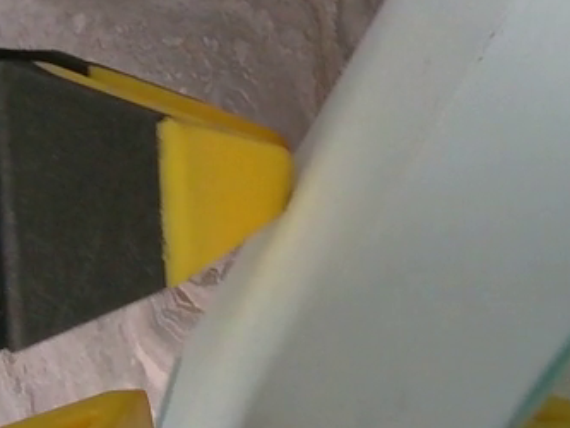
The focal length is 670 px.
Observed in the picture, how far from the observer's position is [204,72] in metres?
0.266

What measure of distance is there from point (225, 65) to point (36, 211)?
5.48 inches

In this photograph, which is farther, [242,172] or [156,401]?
[156,401]

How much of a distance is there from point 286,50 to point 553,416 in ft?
0.588

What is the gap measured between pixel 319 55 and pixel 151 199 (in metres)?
0.110

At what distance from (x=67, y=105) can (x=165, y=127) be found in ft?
0.063

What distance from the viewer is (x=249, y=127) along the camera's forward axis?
0.194 meters

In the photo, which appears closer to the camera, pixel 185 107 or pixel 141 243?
pixel 141 243

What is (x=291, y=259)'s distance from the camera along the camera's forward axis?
0.147m

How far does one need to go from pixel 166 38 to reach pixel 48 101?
16.5 cm

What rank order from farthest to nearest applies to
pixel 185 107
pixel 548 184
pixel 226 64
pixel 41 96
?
pixel 226 64
pixel 185 107
pixel 41 96
pixel 548 184

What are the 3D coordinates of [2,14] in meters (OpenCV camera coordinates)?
(-0.171, -0.121, 0.398)

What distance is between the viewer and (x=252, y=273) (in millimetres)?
172

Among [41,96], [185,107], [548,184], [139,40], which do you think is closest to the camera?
[548,184]

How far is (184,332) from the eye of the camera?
0.259m

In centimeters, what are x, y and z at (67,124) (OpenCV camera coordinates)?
(-4.3, -1.8, 13.1)

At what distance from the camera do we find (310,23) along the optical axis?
23.0cm

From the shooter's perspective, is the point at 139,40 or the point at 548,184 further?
the point at 139,40

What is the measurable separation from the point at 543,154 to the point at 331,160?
0.077m

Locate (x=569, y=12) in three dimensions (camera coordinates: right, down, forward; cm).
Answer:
(3.8, -2.7, 8.7)

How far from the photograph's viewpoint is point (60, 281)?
137mm

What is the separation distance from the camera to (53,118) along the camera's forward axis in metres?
0.131

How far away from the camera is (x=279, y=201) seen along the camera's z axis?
160 mm
